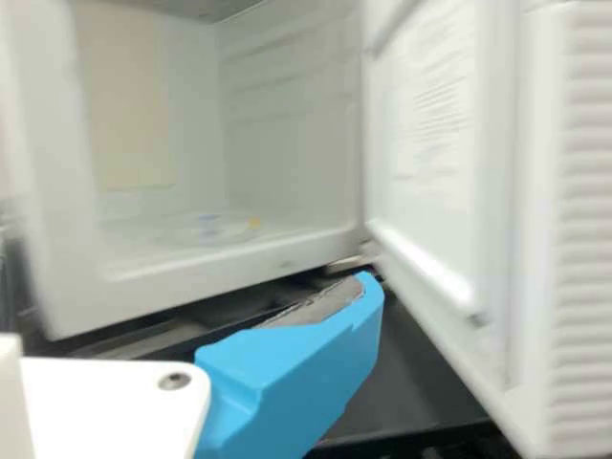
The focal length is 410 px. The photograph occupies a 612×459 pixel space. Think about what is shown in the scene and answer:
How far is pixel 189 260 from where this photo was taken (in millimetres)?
322

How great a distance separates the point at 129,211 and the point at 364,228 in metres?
0.337

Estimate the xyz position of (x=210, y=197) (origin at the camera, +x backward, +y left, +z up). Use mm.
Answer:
(-646, 153, 49)

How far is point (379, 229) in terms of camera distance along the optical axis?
0.408m

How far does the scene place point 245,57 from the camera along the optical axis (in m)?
0.598

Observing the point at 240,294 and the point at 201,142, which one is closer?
the point at 240,294

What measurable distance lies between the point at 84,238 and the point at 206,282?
3.79 inches

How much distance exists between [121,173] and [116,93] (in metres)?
0.105

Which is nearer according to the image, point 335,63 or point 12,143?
point 12,143

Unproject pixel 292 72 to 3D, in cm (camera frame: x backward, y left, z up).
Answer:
(-53.6, 2.3, 20.2)

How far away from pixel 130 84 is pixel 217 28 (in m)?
0.149

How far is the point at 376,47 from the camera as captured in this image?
1.327 ft

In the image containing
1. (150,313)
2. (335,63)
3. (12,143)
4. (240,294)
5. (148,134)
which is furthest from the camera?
(148,134)

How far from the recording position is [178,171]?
615 millimetres

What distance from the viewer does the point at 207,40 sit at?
606 millimetres

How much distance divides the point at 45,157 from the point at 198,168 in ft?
1.276

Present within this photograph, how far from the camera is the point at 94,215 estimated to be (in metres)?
0.266

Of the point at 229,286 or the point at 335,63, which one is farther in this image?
the point at 335,63

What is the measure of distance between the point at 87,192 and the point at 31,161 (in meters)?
0.033

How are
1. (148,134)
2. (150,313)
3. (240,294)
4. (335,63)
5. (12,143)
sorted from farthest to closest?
(148,134) → (335,63) → (240,294) → (150,313) → (12,143)

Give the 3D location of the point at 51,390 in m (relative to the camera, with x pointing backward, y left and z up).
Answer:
(-0.062, 0.038, -0.024)

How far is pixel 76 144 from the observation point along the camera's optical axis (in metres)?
0.252

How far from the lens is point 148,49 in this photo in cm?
56.5
